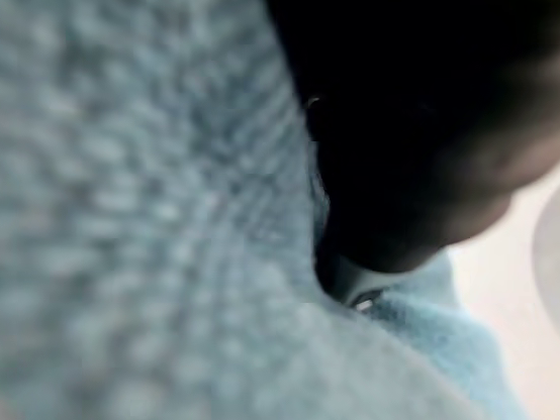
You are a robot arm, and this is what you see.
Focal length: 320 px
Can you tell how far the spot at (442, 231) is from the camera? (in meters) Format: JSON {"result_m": 0.057}
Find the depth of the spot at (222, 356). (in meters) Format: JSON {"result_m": 0.042}
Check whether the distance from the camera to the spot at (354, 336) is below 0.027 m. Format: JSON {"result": false}
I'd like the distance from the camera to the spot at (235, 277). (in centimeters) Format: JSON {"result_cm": 4.8}
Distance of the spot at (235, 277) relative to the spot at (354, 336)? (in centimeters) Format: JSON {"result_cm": 2.7}
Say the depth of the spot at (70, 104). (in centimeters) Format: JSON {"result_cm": 4.1}
